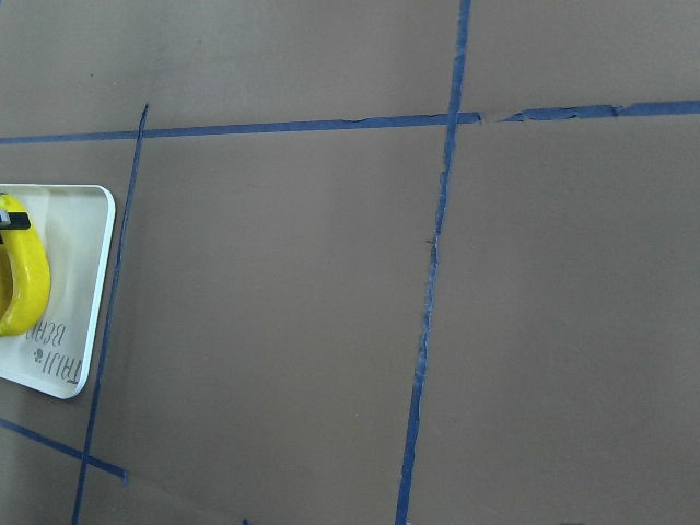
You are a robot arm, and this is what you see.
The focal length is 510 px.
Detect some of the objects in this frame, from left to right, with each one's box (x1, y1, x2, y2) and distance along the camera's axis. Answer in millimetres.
- white plastic tray: [0, 184, 115, 398]; 664 mm
- yellow banana: [0, 194, 50, 336]; 634 mm

